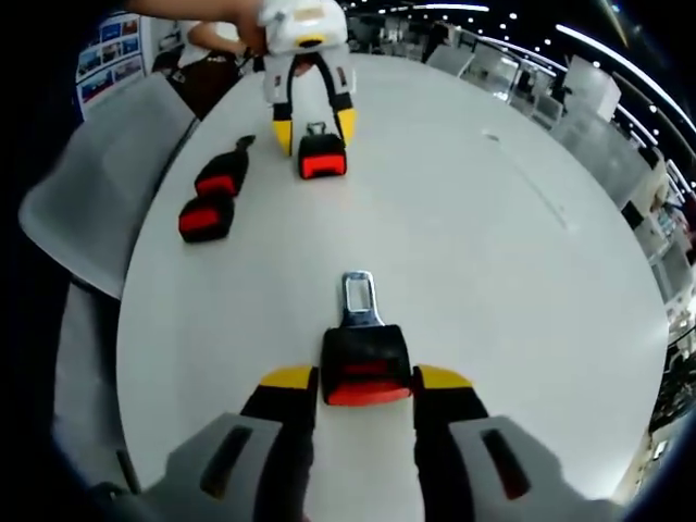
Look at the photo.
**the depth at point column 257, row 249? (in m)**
From where the picture was taken, point column 257, row 249 is about 0.181 meters away.

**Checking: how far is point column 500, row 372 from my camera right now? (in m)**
In camera coordinates, point column 500, row 372 has a depth of 0.138 meters.

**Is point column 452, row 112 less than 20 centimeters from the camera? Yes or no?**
no

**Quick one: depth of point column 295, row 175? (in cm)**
Point column 295, row 175 sits 23.5 centimeters from the camera.

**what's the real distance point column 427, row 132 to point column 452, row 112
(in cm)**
The distance separating point column 427, row 132 and point column 452, row 112 is roughly 20.4 centimeters.

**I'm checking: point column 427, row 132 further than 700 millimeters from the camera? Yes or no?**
no

